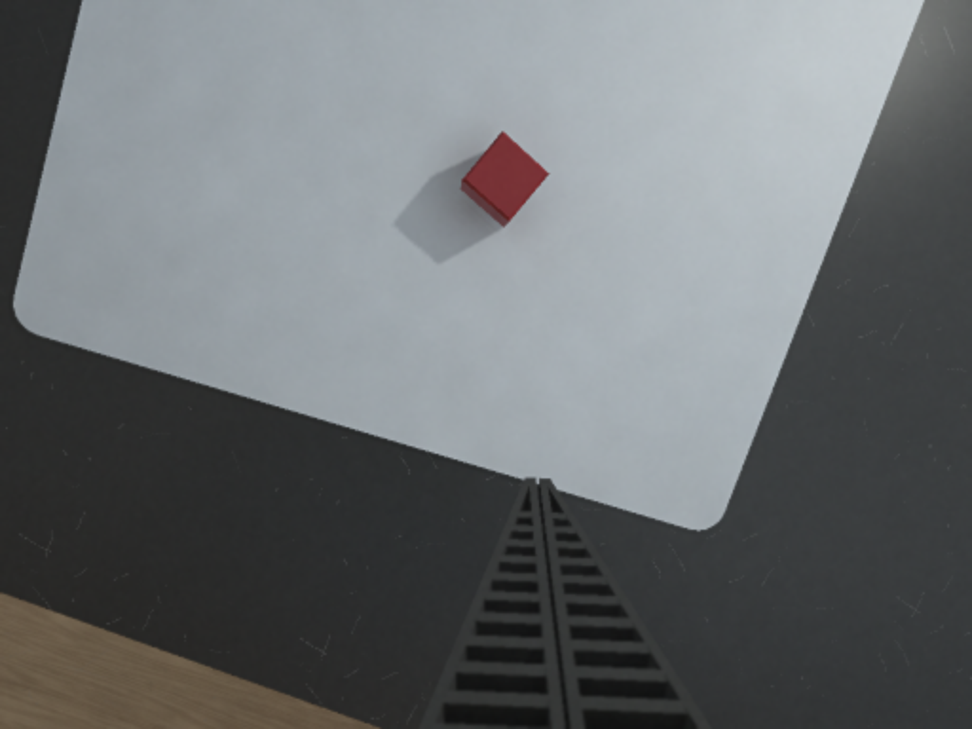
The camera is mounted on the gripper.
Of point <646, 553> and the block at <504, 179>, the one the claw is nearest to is the block at <504, 179>.
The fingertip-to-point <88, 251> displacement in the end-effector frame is 21.3 centimetres left, 0.7 centimetres up and 17.0 centimetres forward.
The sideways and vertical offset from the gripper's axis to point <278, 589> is 13.0 centimetres left and 16.8 centimetres down.
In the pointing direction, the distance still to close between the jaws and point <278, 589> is 11.8 centimetres.
